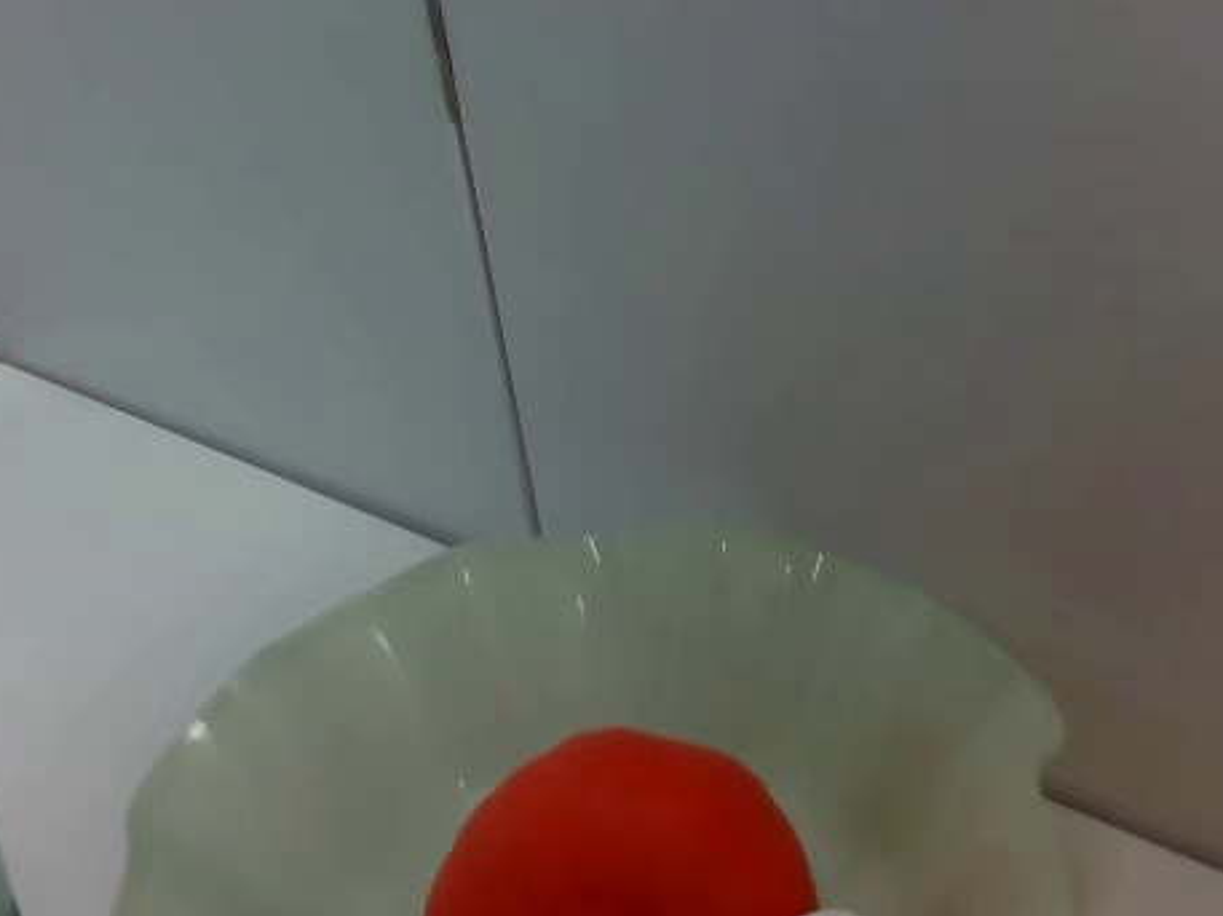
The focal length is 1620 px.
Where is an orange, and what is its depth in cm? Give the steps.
Pixel: (614, 842)
Opposite edges: (461, 831), (793, 831)
Apparent size = 793 − 461 = 332 px
Physical size ≈ 7.2 cm
Distance from the camera = focal length × physical size ÷ apparent size = 1620 × 7.2 ÷ 332 = 35.1 cm
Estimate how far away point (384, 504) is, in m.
0.61
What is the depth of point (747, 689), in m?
0.44
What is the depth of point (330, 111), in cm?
53.5
